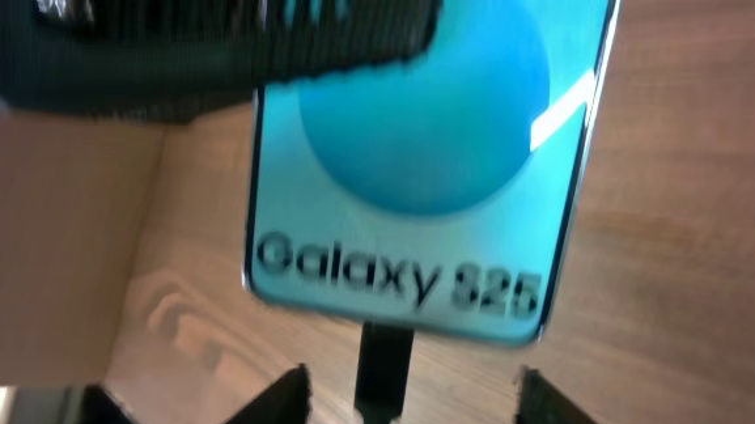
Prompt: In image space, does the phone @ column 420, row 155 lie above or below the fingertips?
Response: above

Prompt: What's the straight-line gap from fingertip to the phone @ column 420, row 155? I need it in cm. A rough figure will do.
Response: roughly 5 centimetres

